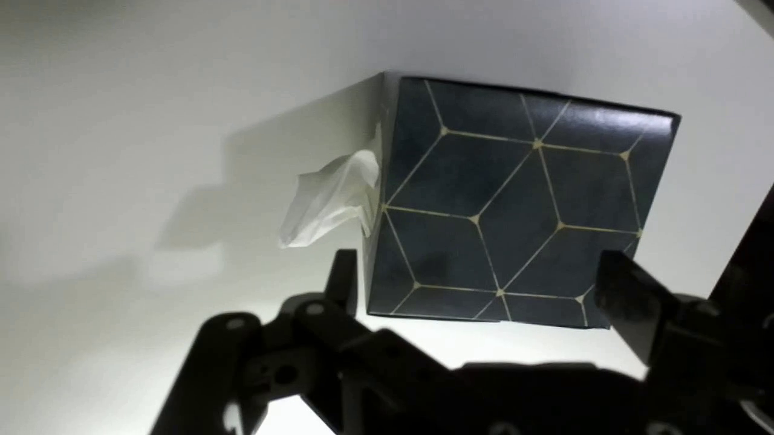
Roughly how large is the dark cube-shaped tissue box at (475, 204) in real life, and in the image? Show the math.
Physical size ≈ 12.7 cm
Opposite edges: (381, 193), (644, 226)
Size in pixels = √((644 − 381)² + (226 − 193)²) = 265 px
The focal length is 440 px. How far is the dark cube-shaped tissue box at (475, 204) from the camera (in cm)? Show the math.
Depth = focal length × physical size / size in pixels = 440 × 12.7 / 265 = 21.1 cm
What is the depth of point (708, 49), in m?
0.302
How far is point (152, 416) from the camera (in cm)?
35.5
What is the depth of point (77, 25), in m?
0.261
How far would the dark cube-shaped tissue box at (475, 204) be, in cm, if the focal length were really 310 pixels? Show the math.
Depth = focal length × physical size / size in pixels = 310 × 12.7 / 265 = 14.9 cm
